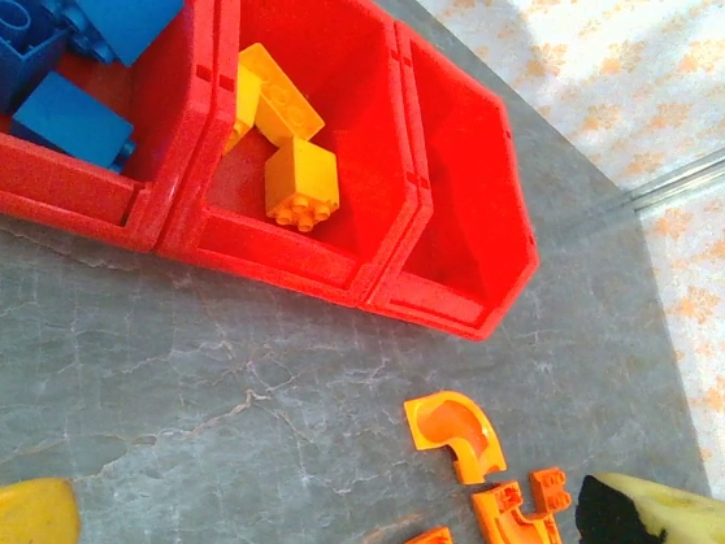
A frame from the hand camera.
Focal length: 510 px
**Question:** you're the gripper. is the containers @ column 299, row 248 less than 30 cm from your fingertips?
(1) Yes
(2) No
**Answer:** 1

